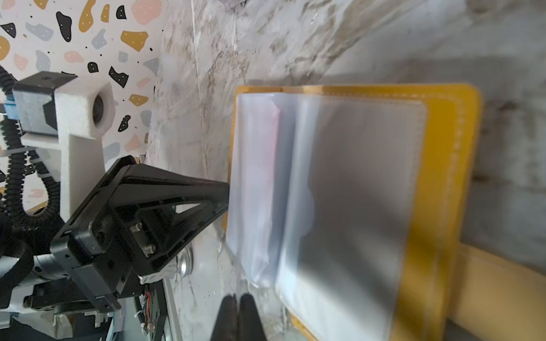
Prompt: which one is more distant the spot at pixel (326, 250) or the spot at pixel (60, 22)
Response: spot at pixel (60, 22)

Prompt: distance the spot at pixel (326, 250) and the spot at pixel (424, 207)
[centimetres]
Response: 4.5

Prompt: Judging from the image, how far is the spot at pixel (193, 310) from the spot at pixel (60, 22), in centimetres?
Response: 55.5

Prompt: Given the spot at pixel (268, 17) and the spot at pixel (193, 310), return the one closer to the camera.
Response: spot at pixel (268, 17)

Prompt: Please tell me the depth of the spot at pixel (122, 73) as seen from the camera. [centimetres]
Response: 57.5

